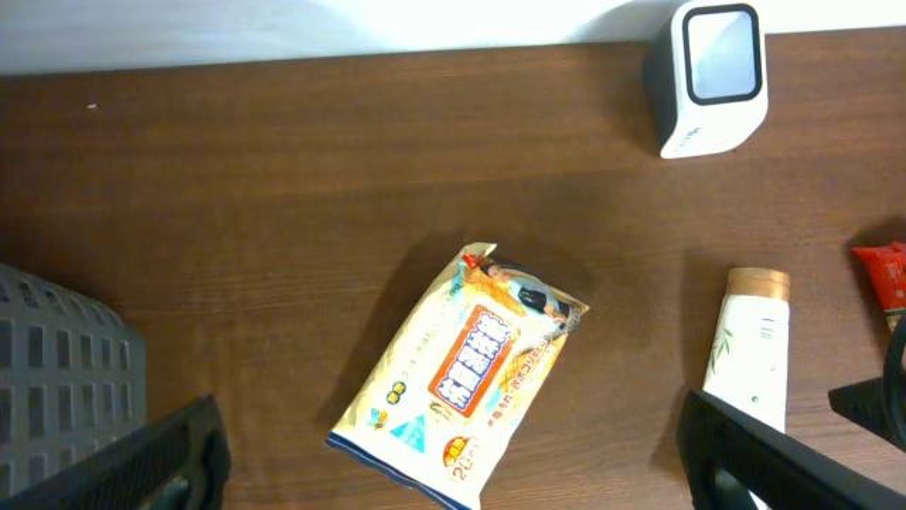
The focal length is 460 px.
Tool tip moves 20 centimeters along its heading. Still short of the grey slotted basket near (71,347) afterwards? No
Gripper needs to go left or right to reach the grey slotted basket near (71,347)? Left
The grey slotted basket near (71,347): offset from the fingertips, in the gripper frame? Left by 25.6 centimeters, down by 11.6 centimeters and forward by 17.4 centimeters
